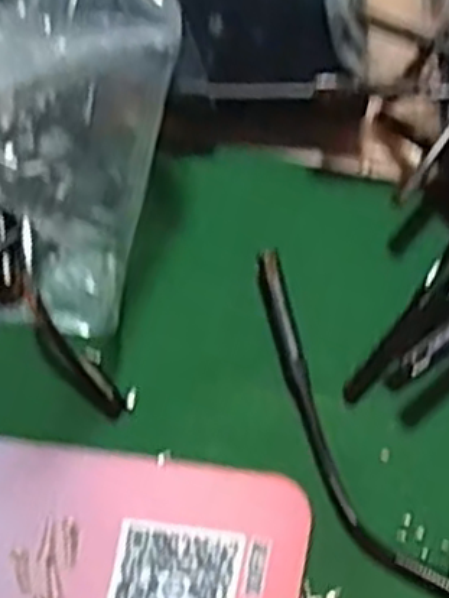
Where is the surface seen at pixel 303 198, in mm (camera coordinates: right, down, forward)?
(28, -35, 353)

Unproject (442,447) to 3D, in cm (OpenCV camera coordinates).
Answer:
(7.1, 4.8, 31.3)

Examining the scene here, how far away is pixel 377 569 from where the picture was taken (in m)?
0.298

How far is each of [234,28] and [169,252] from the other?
3.02 inches

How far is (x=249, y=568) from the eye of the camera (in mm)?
297

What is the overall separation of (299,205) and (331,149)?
0.080 feet

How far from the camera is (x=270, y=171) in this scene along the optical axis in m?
0.358

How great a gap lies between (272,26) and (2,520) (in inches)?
7.27

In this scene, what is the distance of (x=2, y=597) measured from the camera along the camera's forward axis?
0.999ft

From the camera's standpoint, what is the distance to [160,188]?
358mm

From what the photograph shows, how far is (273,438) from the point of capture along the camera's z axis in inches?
12.49

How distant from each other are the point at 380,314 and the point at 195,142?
9.0cm

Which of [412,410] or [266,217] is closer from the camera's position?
[412,410]

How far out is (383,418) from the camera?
318 mm

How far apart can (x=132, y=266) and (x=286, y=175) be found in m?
0.063

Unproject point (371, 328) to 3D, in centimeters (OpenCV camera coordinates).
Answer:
(4.9, 1.0, 32.9)

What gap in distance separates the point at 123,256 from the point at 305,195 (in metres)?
0.067

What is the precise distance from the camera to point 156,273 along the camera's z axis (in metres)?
0.345

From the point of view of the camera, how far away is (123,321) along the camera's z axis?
1.114ft
